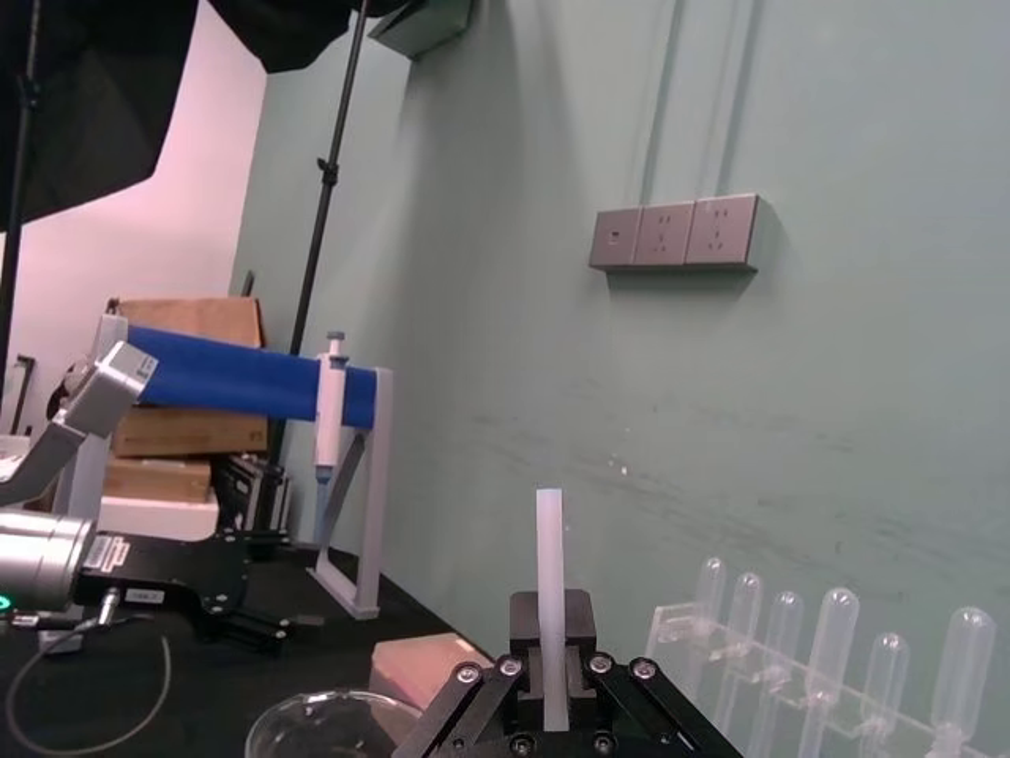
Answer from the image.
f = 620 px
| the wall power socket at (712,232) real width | 9.1 cm. |
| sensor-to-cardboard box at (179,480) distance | 164.4 cm. |
